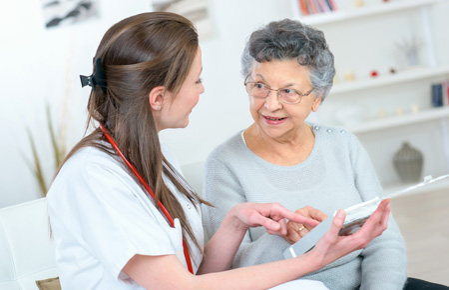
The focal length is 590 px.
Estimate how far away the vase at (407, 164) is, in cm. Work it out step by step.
Edges: (407, 141), (407, 183)
Actual size ~ 36.1 cm
Size in pixels = 183 - 141 = 42 px
Distance from the camera = focal length * actual size / size in pixels = 590 * 36.1 / 42 = 507.1 cm
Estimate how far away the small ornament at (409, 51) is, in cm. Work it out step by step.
Edges: (403, 39), (419, 64)
Actual size ~ 26.4 cm
Size in pixels = sqrt((419 - 403)**2 + (64 - 39)**2) = 30 px
Distance from the camera = focal length * actual size / size in pixels = 590 * 26.4 / 30 = 519.2 cm
